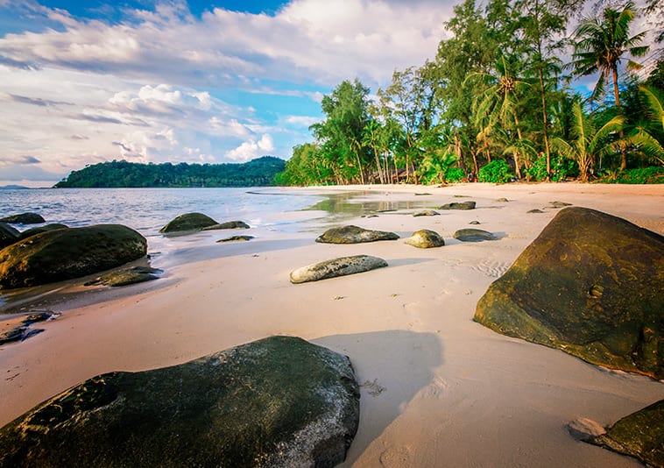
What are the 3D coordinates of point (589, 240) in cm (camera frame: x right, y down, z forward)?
(225, 6, 258)

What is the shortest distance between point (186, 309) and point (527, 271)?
3575 millimetres

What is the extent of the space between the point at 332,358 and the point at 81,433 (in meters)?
1.31

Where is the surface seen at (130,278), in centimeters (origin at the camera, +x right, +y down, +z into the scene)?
(-324, 71, 473)

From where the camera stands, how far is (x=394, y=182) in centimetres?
5388

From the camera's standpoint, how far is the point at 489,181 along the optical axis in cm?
2716

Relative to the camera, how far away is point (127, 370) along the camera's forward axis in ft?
7.52

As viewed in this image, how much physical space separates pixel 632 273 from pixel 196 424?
3.12 metres

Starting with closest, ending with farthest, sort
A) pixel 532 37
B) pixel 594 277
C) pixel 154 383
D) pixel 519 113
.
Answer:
pixel 154 383, pixel 594 277, pixel 532 37, pixel 519 113

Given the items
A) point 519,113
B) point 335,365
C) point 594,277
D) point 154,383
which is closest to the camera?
point 154,383

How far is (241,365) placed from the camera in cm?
176

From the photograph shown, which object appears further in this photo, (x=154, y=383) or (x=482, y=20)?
(x=482, y=20)

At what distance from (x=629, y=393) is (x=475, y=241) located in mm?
4291

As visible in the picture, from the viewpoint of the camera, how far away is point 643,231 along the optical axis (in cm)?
254

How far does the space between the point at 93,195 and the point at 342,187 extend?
42.0m

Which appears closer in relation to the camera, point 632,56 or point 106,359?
point 106,359

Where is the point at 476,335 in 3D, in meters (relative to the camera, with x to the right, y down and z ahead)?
(1.21, 0.85, 2.48)

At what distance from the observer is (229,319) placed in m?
3.08

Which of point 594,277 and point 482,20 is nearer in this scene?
point 594,277

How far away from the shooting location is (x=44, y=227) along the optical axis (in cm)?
816

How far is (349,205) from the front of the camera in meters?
17.9

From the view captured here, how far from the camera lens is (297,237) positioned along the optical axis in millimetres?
7617

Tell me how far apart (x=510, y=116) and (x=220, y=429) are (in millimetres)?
27897
